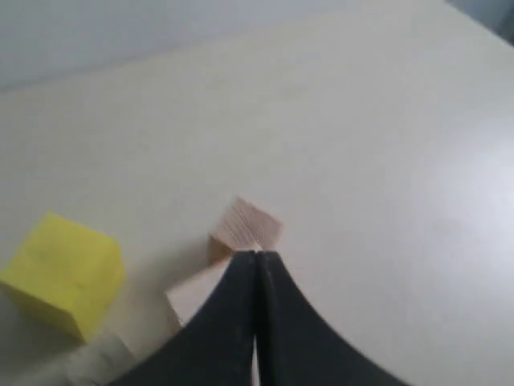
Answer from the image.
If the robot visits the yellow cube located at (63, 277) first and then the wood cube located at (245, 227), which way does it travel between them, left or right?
right
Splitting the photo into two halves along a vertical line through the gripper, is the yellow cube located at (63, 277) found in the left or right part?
left
